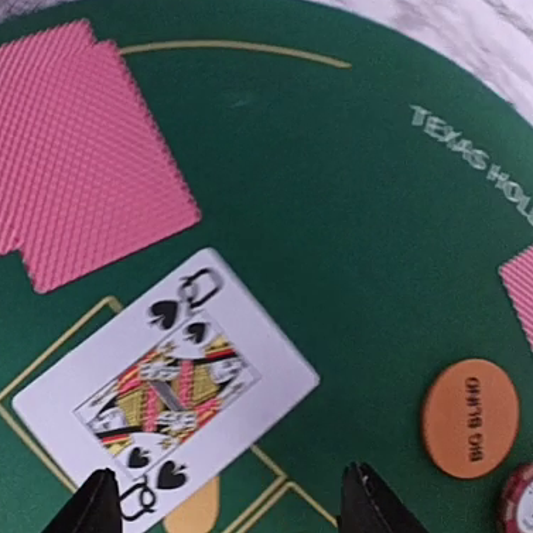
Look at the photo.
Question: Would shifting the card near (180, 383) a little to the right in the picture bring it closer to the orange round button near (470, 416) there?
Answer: yes

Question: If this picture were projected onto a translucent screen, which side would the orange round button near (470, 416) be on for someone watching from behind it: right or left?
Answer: left

